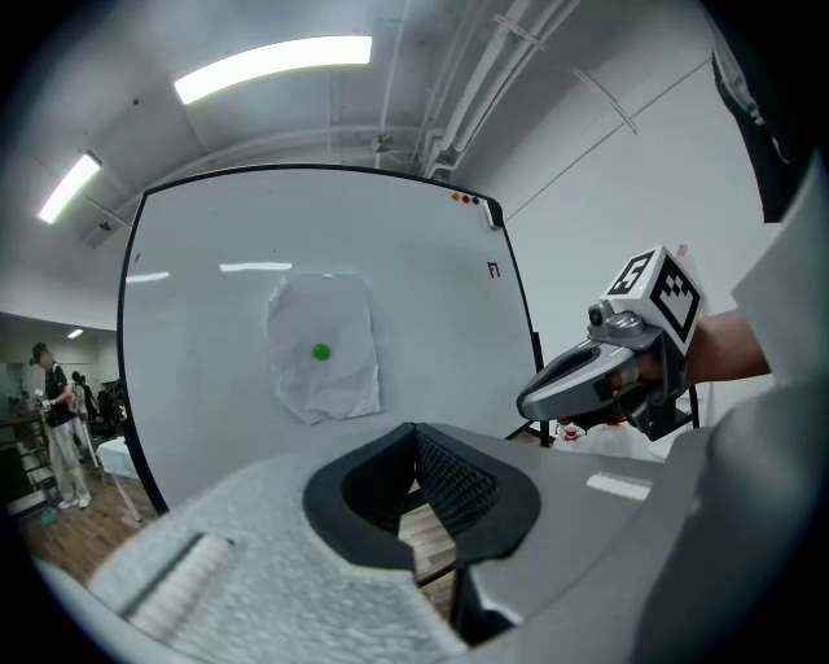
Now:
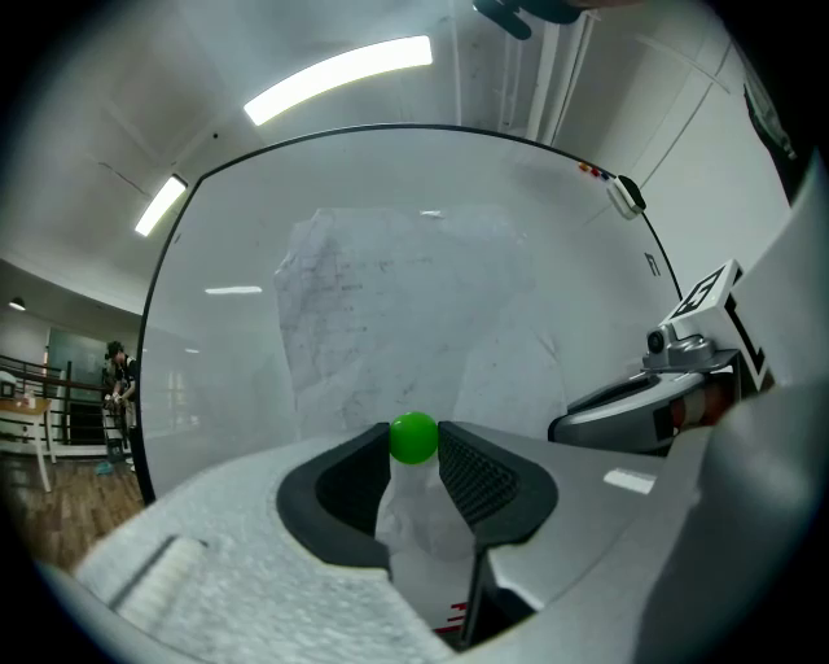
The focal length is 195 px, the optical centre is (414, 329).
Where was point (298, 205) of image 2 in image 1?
[244, 243]
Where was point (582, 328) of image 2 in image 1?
[411, 316]
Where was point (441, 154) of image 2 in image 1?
[339, 200]
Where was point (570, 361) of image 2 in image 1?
[402, 333]
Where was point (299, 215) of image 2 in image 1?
[246, 252]
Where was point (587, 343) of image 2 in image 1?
[414, 324]
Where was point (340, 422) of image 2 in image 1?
[286, 368]
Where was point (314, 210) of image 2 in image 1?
[256, 249]
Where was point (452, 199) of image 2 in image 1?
[341, 241]
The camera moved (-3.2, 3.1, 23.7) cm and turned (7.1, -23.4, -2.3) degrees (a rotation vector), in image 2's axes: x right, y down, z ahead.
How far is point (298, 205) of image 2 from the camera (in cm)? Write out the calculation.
In image 1: (244, 243)
Lens distortion: too large to triangulate
Depth: about 23.2 cm
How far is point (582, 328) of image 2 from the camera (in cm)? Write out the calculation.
In image 1: (411, 316)
Lens distortion: too large to triangulate
Depth: about 20.9 cm
